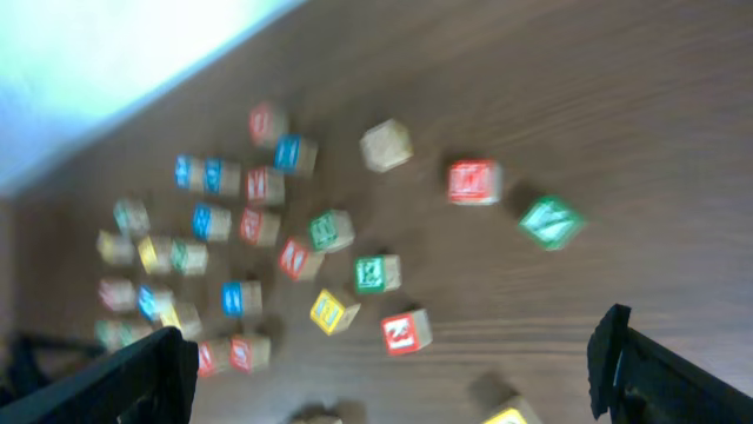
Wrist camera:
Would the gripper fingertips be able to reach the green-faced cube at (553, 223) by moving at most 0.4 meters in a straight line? yes
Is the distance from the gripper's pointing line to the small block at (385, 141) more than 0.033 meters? no
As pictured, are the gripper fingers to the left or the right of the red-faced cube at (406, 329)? left
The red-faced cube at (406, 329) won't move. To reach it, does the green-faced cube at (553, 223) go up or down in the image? down
